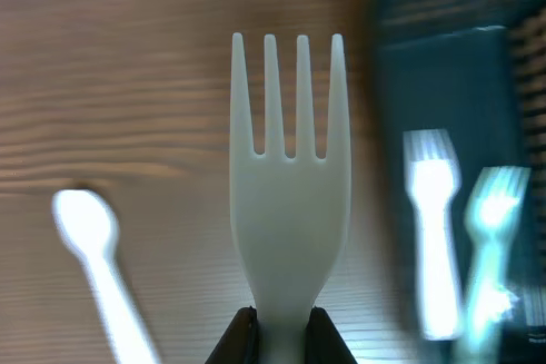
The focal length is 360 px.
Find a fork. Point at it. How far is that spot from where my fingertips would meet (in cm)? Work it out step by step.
Where the fingertips would meet: at (273, 328), depth ≈ 9.5 cm
Fork: at (432, 167), depth ≈ 26.7 cm
Ahead = object depth - fingertip depth = 26.7 - 9.5 = 17.2 cm
Right of the fingertips ≈ 11.5 cm
Down from the fingertips ≈ -5.8 cm
Straight-line distance = √(ahead² + right² + down²) = √(17.2² + 11.5² + (-5.8)²) = 21.5 cm
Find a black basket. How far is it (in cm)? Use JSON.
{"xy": [500, 70], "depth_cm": 26.1}
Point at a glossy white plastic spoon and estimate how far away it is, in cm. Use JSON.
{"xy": [86, 218], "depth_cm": 28.4}
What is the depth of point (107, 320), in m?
0.293
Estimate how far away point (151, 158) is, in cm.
28.2
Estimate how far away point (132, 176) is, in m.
0.283
